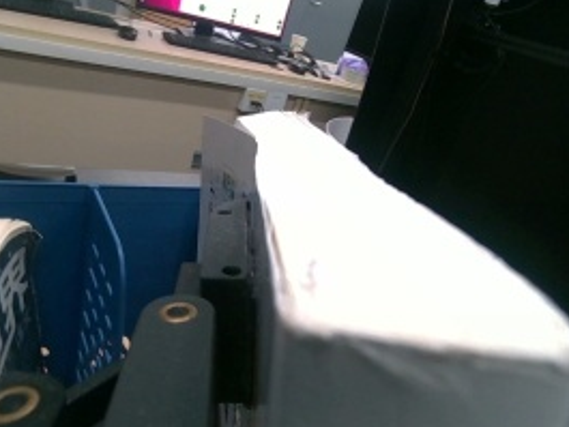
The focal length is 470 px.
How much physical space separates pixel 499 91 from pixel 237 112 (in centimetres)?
85.3

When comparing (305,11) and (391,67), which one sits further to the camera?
(305,11)

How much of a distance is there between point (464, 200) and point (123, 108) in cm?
118.6

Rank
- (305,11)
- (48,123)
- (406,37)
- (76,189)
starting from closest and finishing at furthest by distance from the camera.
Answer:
1. (76,189)
2. (48,123)
3. (406,37)
4. (305,11)

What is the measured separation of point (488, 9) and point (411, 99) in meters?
0.34

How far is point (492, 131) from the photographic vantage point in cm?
154.9

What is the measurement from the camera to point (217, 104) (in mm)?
1608

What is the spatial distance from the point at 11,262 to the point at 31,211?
0.140 ft

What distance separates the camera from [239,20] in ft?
6.11

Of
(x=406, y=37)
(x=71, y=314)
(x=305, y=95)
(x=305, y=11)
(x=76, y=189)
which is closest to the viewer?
(x=76, y=189)

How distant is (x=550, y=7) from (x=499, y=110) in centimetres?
30.9

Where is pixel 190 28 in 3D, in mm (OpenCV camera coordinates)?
(-382, -743, 1840)

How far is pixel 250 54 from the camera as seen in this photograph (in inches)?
69.61

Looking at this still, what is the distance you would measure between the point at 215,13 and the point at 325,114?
585 millimetres

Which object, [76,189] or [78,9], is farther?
[78,9]

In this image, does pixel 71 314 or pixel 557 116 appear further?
pixel 557 116

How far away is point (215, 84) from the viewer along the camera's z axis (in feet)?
5.12

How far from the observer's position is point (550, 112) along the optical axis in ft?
4.55

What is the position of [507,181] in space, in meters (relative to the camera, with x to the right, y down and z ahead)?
(0.692, -0.101, 1.517)

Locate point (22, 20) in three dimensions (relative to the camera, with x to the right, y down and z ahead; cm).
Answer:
(-76.3, -56.3, 128.4)

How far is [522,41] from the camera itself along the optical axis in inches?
55.94

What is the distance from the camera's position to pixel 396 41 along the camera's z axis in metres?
1.52

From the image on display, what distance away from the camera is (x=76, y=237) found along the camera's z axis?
29.4cm
